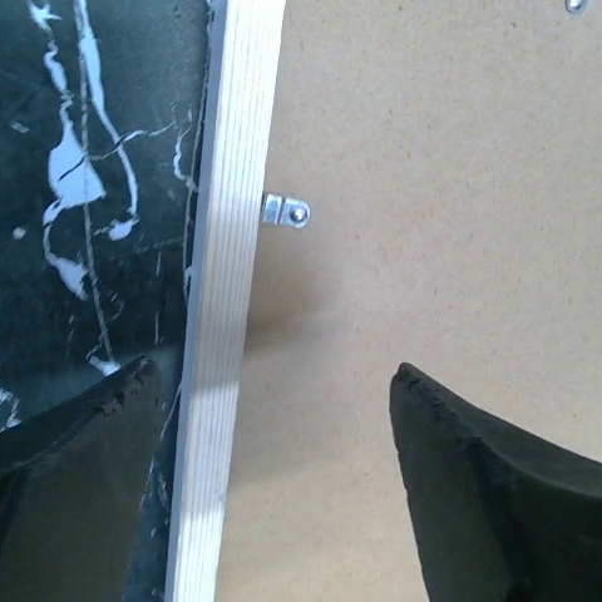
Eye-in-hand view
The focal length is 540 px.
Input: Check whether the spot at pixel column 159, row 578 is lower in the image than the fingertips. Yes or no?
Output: Yes
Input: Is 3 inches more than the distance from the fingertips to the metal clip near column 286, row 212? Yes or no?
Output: Yes
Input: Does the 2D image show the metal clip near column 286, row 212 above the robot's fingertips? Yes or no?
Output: Yes
